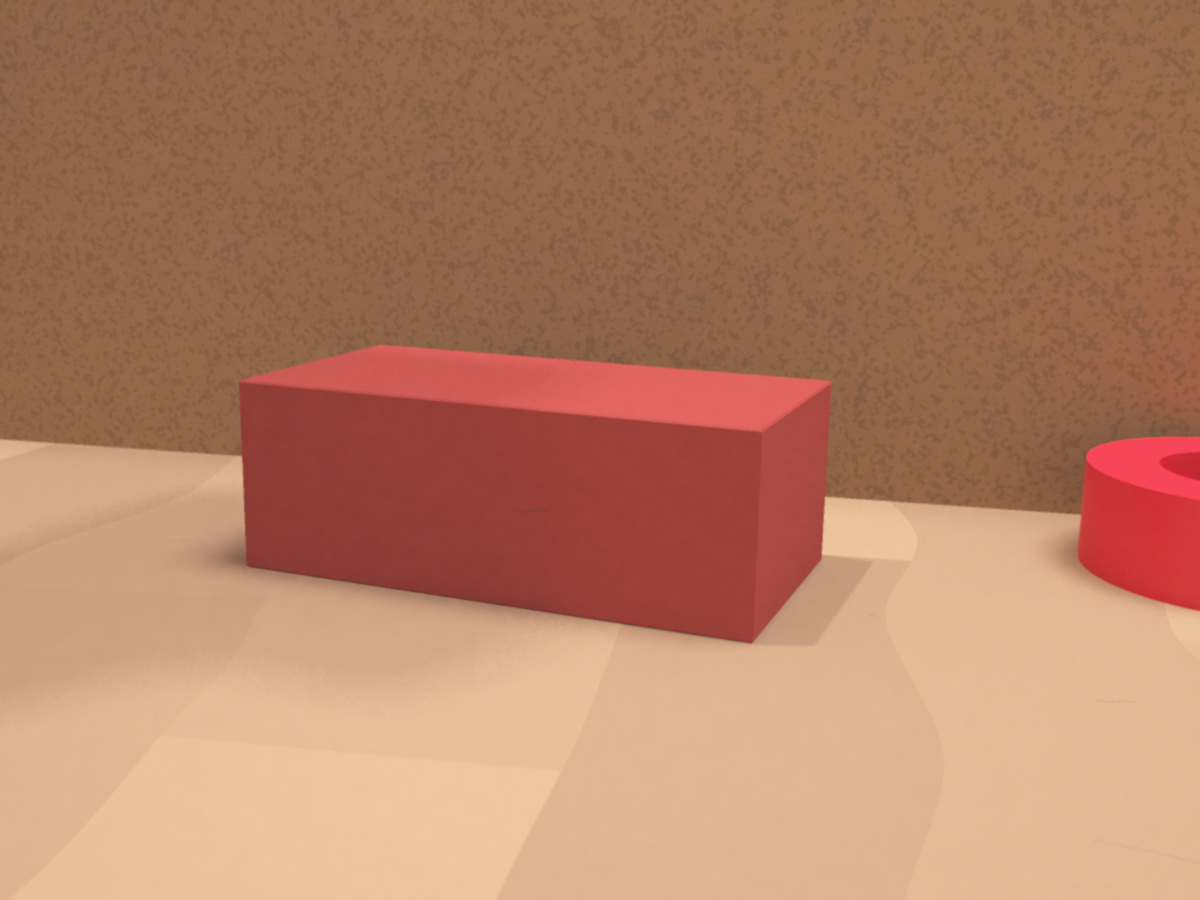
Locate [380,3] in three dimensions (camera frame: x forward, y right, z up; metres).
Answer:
(0.300, -0.048, 0.097)

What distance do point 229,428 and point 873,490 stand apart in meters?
0.151

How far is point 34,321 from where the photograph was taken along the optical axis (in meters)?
0.334

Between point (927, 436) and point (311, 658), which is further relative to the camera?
point (927, 436)

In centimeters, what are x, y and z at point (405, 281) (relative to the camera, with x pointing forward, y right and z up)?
(31.2, -4.4, 3.8)

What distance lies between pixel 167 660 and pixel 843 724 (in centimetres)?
9.8

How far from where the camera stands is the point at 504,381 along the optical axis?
0.241 meters

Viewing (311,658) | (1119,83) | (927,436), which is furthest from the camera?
(927,436)

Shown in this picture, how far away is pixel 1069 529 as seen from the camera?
280 millimetres

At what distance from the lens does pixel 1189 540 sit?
0.756 feet

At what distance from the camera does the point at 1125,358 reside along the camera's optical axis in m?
0.282

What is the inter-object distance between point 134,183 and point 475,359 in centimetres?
11.1

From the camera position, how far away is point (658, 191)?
295mm

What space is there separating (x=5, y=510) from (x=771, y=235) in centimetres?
16.8

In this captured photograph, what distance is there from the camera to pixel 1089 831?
15.6 centimetres

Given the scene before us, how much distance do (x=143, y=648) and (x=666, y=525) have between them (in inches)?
3.19

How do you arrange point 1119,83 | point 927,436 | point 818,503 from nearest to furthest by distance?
point 818,503
point 1119,83
point 927,436

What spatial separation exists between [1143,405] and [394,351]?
0.153 m

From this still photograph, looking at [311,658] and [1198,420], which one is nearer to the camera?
[311,658]

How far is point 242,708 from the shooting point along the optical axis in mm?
186

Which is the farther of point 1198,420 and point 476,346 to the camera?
point 476,346

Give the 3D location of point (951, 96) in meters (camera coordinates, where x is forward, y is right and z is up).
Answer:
(0.279, 0.071, 0.071)

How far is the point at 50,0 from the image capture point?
31.6cm
